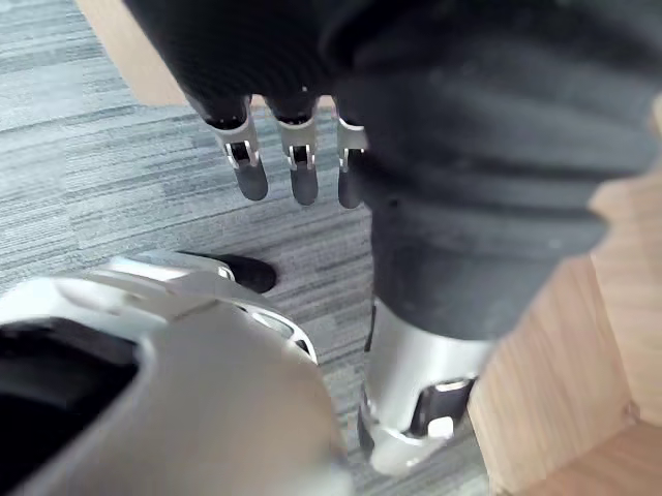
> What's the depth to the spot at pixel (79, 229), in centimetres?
52.4 centimetres
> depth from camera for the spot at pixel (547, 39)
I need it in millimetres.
35 millimetres
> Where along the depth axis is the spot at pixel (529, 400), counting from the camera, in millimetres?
623 millimetres
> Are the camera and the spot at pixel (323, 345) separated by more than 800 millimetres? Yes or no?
no
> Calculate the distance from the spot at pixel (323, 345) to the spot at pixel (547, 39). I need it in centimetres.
60.3 centimetres
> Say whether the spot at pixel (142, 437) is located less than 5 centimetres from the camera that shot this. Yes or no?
no
